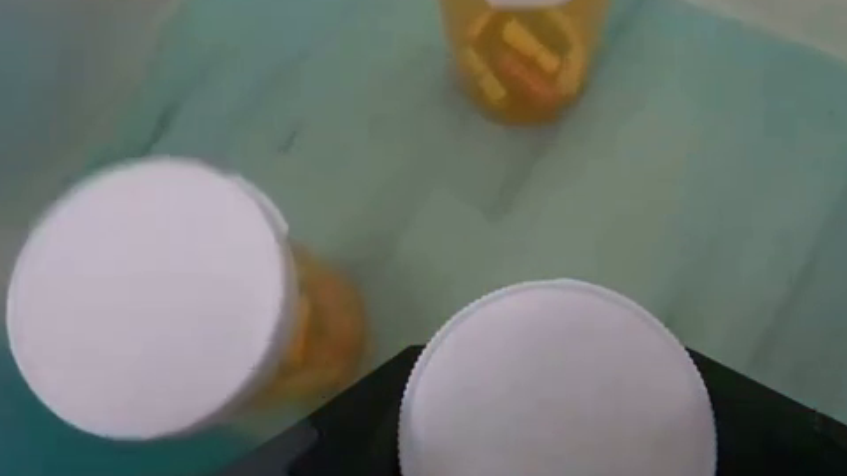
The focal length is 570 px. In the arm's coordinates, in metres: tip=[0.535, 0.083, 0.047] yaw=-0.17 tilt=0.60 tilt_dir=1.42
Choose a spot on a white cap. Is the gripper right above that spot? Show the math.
White cap: pixel (557, 434)
Spot straight below the gripper: (539, 369)
Offset right in the image ≈ -0.001 m
Offset up in the image ≈ -0.010 m
Image right, in the arm's axes = (cos(yaw), sin(yaw)) = (cos(-0.17), sin(-0.17)) = (0.986, -0.169)
Image up, in the arm's axes = (-sin(yaw), cos(yaw)) = (0.169, 0.986)
Move = offset right × image right + offset up × image up = -0.001 × (0.986, -0.169) + (-0.010) × (0.169, 0.986) = (-0.003, -0.010) m
New position = tip + move = (0.535, 0.083) + (-0.003, -0.010) = (0.532, 0.073) m
Distance to move = √((-0.003)² + (-0.010)²) = 0.010 m
Lined up (within 0.02 m)? 0.010 < 0.02, so yes
